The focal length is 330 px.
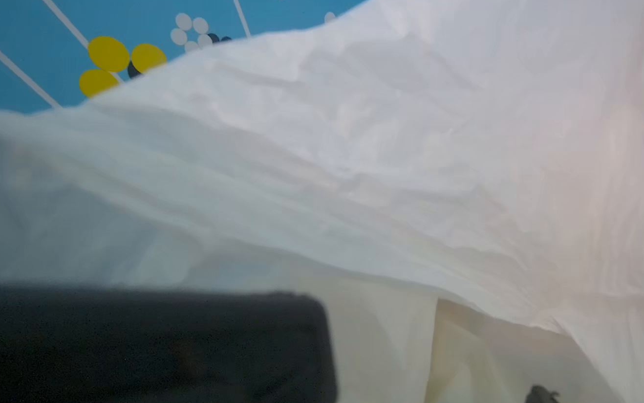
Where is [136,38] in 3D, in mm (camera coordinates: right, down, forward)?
(-163, -137, 351)

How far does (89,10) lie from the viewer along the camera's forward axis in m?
0.327

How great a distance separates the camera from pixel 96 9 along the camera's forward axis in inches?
12.94

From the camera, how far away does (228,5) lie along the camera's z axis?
38.2 cm

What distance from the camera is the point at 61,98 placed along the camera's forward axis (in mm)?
340

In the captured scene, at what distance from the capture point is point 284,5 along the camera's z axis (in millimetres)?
418

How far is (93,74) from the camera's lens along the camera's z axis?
1.130 feet

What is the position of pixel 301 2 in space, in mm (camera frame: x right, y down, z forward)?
(-20, -226, 428)

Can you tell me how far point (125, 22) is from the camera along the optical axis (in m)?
0.342

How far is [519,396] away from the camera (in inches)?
5.94

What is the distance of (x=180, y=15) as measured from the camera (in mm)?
362
